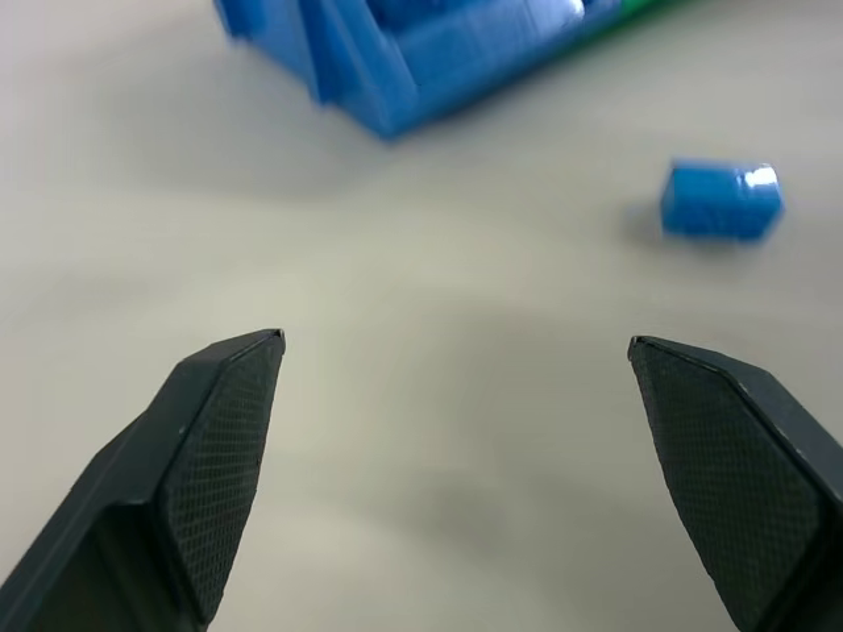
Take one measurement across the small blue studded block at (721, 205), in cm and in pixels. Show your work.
Physical span ≈ 2.3 cm
Endpoints: (720, 237), (724, 165)
Span in pixels = √((724 - 720)² + (237 - 165)²) = 72 px
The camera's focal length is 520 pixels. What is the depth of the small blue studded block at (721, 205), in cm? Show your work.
Depth = focal length · physical span / span in pixels = 520 · 2.3 / 72 = 16.6 cm
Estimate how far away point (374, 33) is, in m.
0.180
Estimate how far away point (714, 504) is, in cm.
7.4
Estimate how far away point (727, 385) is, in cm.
7.1
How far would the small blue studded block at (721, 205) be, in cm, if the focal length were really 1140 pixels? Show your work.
Depth = focal length · physical span / span in pixels = 1140 · 2.3 / 72 = 36.4 cm
